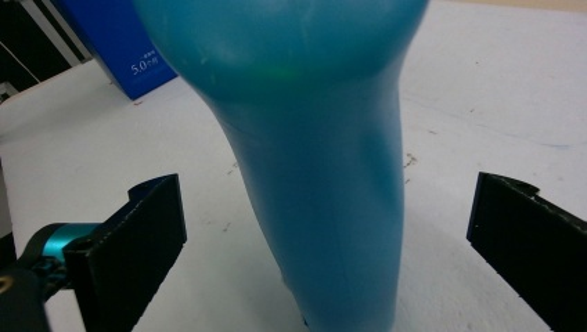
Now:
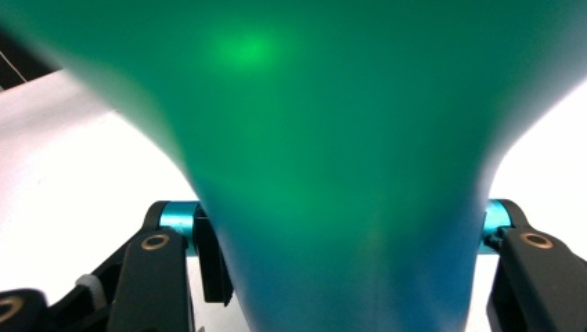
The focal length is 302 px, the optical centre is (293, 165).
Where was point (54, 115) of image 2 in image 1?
[77, 111]
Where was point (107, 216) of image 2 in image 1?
hidden
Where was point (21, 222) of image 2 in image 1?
[67, 205]
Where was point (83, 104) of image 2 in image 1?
[102, 99]
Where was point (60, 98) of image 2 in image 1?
[79, 95]
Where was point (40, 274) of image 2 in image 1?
hidden
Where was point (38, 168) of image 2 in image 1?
[72, 159]
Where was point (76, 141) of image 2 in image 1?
[102, 134]
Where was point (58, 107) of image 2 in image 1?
[79, 103]
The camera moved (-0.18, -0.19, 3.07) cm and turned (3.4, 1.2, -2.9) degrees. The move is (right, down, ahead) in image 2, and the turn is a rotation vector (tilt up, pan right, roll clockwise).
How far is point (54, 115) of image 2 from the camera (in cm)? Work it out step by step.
Match in image 1: (77, 111)
Lens distortion: small
Without the rotation = (77, 111) rotated by (-3.4, -1.2, 2.9) degrees = (72, 118)
Disparity in x = 72 - 54 = 18 px
Pixels from centre = 72 - 293 = -221 px
Depth = (focal length · move right - pixels from centre · move ahead) / disparity = (302 · (-0.18) - (-221) · 3.07) / 18 = (-54.36 - (-678.47)) / 18 = 624.11 / 18 = 34.7 cm
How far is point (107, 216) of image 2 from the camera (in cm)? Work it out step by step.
Match in image 1: hidden, so can't triangulate
Depth ≈ 20.5 cm
